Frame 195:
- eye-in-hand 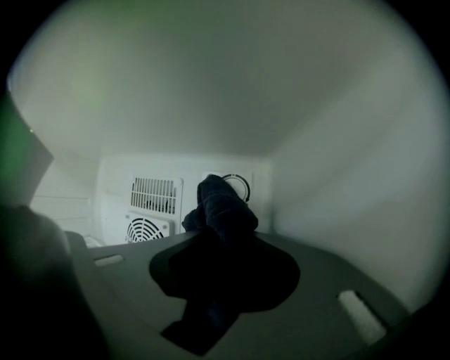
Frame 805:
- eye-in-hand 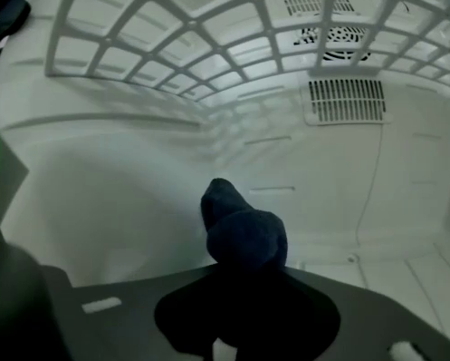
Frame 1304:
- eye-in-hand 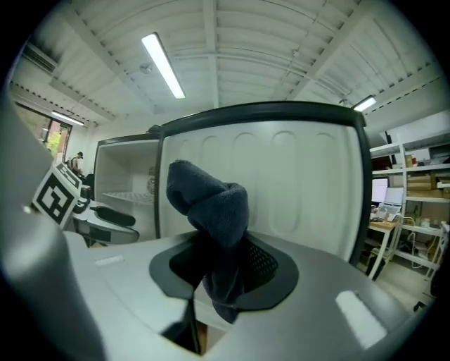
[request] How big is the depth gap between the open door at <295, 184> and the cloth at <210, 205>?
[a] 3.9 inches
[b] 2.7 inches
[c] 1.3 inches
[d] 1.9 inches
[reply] d
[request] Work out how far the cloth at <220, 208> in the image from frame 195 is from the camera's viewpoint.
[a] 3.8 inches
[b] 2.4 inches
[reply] a
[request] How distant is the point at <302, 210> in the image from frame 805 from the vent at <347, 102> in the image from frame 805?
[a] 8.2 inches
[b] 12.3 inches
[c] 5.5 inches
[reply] c
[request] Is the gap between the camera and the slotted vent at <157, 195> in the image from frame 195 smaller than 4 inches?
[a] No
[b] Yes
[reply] a
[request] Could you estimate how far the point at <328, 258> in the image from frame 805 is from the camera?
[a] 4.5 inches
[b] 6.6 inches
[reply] a
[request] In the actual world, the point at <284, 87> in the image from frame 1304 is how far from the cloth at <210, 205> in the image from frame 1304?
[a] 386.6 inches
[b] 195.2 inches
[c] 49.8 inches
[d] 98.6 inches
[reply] d
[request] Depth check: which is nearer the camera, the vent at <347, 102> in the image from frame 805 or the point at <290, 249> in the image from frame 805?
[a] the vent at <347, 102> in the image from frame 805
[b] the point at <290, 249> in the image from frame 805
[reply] a
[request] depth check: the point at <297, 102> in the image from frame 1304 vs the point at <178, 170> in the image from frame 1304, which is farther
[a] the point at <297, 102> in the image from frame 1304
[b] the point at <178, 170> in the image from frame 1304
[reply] a
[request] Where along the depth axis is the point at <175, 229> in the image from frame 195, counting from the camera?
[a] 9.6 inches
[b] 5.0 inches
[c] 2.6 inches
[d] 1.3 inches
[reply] b
